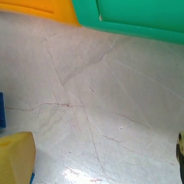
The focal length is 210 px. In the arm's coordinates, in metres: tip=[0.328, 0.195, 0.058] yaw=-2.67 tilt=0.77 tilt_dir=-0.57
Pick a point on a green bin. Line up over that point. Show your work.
Green bin: at (175, 7)
Spot straight below the gripper: (137, 130)
Offset right in the image ≈ 0.033 m
Offset up in the image ≈ 0.056 m
Image right, in the arm's axes = (cos(yaw), sin(yaw)) = (cos(-2.67), sin(-2.67)) = (-0.891, -0.454)
Image up, in the arm's axes = (-sin(yaw), cos(yaw)) = (0.454, -0.891)
Move = offset right * image right + offset up * image up = 0.033 * (-0.891, -0.454) + 0.056 * (0.454, -0.891) = (-0.004, -0.065) m
Target = tip + move = (0.328, 0.195) + (-0.004, -0.065) = (0.324, 0.130) m
Length of the move = sqrt((-0.004)^2 + (-0.065)^2) = 0.065 m
Lined up before the move (within 0.02 m)? 0.065 >= 0.02, so no
